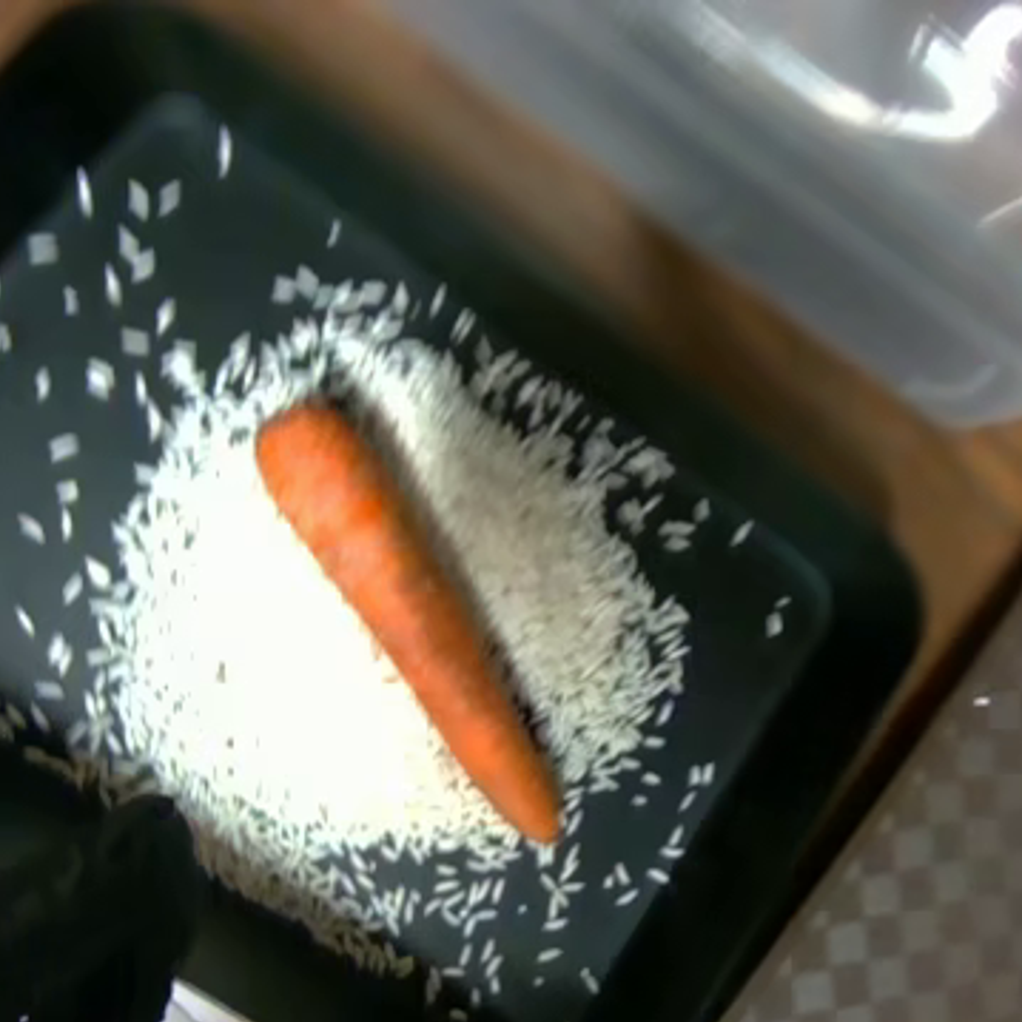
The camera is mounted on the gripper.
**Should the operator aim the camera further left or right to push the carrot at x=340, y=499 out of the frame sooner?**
right

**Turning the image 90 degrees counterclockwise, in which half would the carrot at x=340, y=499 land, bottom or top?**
bottom

